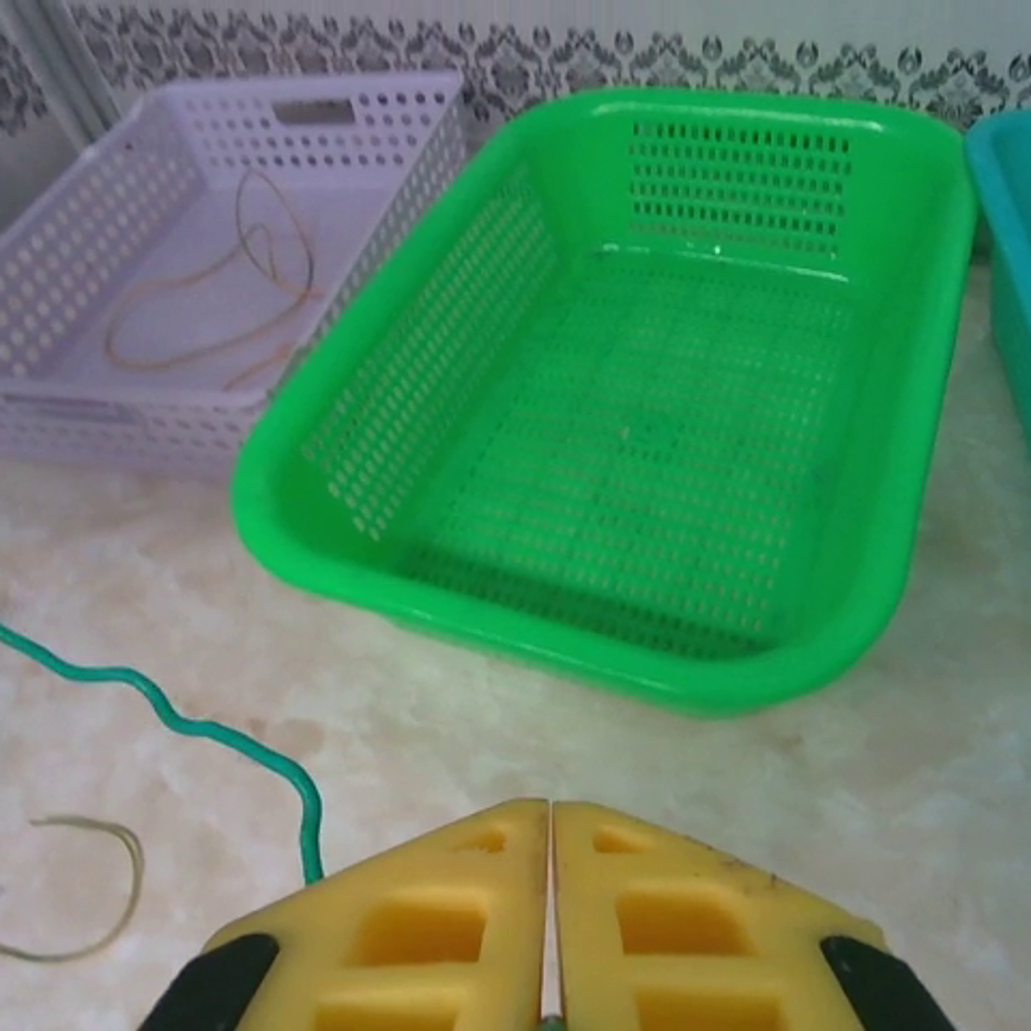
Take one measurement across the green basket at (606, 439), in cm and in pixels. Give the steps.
Physical size ≈ 26.4 cm
Edges: (341, 318), (933, 438)
Size in the image = √((933 − 341)² + (438 − 318)²) = 604 px
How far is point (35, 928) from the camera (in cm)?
34.0
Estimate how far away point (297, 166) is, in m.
0.668
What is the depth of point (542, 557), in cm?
41.7
